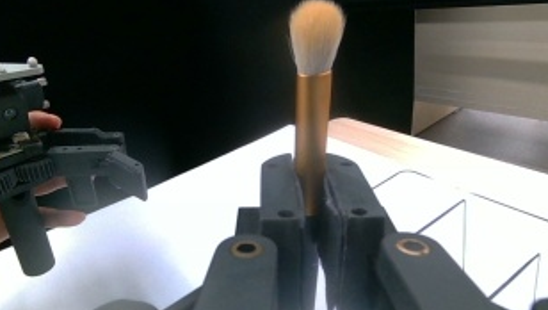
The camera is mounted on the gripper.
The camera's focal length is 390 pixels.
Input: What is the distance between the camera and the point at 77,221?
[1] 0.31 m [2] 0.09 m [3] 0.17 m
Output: 1
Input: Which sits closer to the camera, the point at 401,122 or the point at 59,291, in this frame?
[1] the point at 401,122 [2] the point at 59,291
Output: 2
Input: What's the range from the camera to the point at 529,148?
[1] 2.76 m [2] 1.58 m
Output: 2
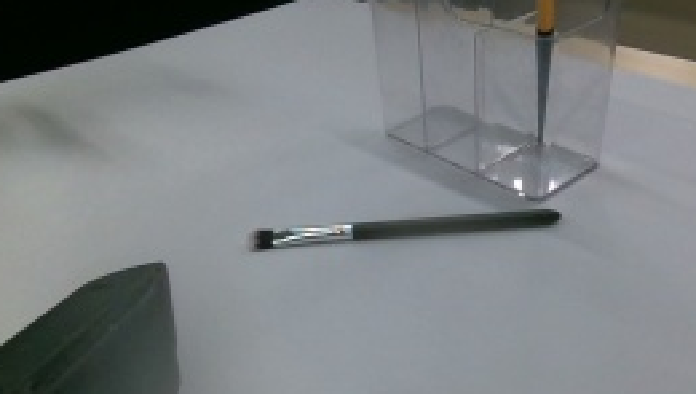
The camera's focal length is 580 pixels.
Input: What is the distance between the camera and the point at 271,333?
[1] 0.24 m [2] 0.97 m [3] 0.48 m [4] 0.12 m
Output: 1
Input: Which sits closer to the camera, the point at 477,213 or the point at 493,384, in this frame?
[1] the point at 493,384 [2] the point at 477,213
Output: 1
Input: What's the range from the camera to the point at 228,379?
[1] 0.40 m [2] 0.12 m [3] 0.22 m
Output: 3
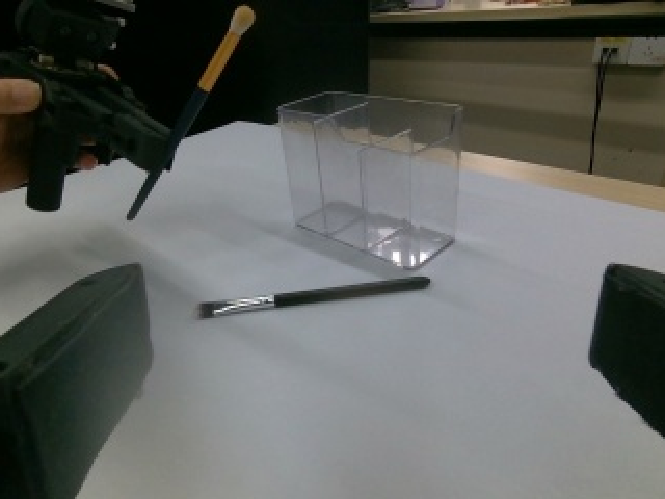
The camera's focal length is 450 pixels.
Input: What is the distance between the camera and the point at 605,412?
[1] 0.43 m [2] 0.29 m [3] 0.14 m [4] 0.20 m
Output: 4
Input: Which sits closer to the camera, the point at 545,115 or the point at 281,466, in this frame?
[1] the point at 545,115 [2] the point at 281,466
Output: 2
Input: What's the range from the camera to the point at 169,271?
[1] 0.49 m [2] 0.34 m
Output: 2
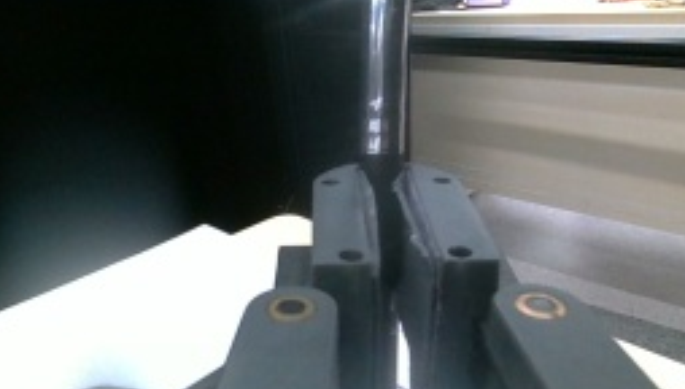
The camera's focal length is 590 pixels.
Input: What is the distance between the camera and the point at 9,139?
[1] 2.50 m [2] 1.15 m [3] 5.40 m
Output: 2
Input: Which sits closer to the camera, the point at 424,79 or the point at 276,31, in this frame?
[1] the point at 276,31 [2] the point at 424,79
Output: 1
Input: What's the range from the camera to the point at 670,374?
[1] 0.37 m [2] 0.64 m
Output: 1
